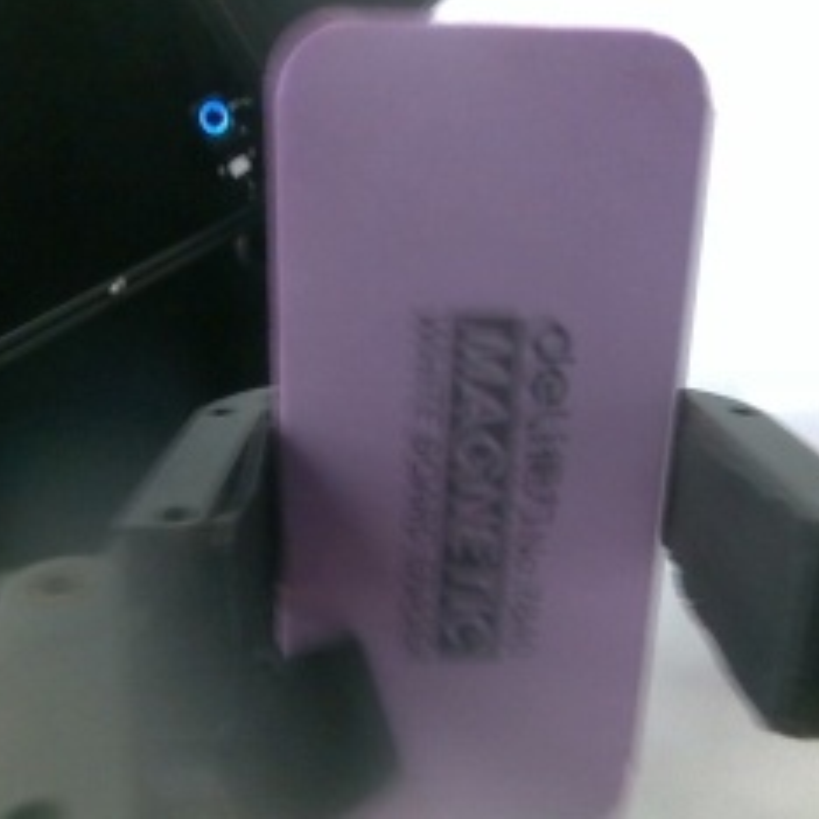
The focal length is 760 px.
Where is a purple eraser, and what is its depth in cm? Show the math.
Position in the image: (484, 148)
Endpoints: (278, 416), (673, 416)
Apparent size = 673 − 278 = 395 px
Actual size ≈ 4.3 cm
Distance = focal length × actual size ÷ apparent size = 760 × 4.3 ÷ 395 = 8.3 cm
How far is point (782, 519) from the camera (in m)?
0.07
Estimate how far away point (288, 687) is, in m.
0.08
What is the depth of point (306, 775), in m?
0.08
